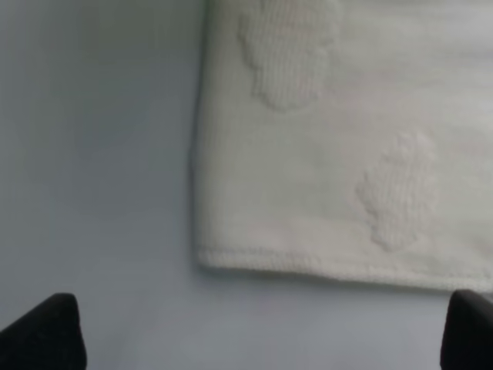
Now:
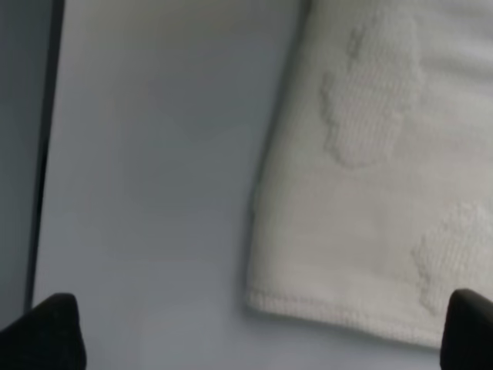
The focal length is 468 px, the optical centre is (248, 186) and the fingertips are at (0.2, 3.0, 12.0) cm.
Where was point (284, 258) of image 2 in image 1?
[226, 211]
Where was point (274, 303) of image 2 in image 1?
[222, 257]
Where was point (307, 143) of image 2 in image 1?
[234, 91]
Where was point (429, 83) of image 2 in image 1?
[348, 13]
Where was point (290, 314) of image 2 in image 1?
[240, 267]
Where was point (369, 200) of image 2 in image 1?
[305, 143]
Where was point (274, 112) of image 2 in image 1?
[199, 64]
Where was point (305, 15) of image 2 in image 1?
out of view
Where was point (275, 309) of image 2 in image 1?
[224, 263]
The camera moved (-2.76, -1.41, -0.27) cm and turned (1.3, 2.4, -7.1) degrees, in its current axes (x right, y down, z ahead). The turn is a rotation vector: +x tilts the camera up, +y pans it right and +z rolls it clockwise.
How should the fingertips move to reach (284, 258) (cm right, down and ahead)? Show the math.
Same point in image 1: (226, 211)
Lens distortion: small
Without the rotation = (226, 211) rotated by (-1.3, -2.4, 7.1) degrees = (203, 218)
Shift in x = 203 - 284 = -81 px
Pixels from centre = 203 - 248 = -45 px
Depth = (focal length * move right - pixels from centre * move ahead) / shift = (468 * (-2.76) - (-45) * (-0.27)) / (-81) = (-1291.68 - 12.15) / (-81) = -1303.83 / (-81) = 16.1 cm
Right of the camera = (x - centre x) * depth / focal length = (284 - 248) * 16.1 / 468 = 1.2 cm
Down from the camera = (y - centre y) * depth / focal length = (258 - 186) * 16.1 / 468 = 2.5 cm
From the fingertips = (right, down, depth) - fingertips = (1.2, 2.5, 16.1) - (0.2, 3.0, 12.0) = (1.0, -0.5, 4.1) cm
Between the fingers? no
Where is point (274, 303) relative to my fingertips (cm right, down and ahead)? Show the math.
Same point in image 1: (222, 257)
Lens distortion: small
Without the rotation = (222, 257) rotated by (-1.3, -2.4, 7.1) degrees = (193, 263)
Shift in x = 193 - 274 = -81 px
Pixels from centre = 193 - 248 = -55 px
Depth = (focal length * move right - pixels from centre * move ahead) / shift = (468 * (-2.76) - (-55) * (-0.27)) / (-81) = (-1291.68 - 14.85) / (-81) = -1306.53 / (-81) = 16.1 cm
Right of the camera = (x - centre x) * depth / focal length = (274 - 248) * 16.1 / 468 = 0.9 cm
Down from the camera = (y - centre y) * depth / focal length = (303 - 186) * 16.1 / 468 = 4.0 cm
From the fingertips = (right, down, depth) - fingertips = (0.9, 4.0, 16.1) - (0.2, 3.0, 12.0) = (0.7, 1.0, 4.1) cm
Between the fingers? no
